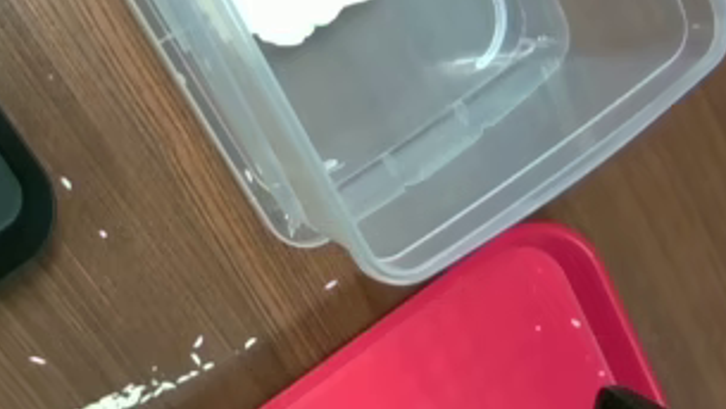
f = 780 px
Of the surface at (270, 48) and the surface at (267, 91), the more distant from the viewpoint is the surface at (270, 48).
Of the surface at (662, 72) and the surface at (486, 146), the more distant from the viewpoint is the surface at (486, 146).
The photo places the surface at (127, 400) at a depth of 33.8 centimeters.
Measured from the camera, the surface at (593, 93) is 34.8 centimeters away.
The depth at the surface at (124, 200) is 32.7 centimeters.
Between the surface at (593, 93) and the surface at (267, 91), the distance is 16.5 centimeters.
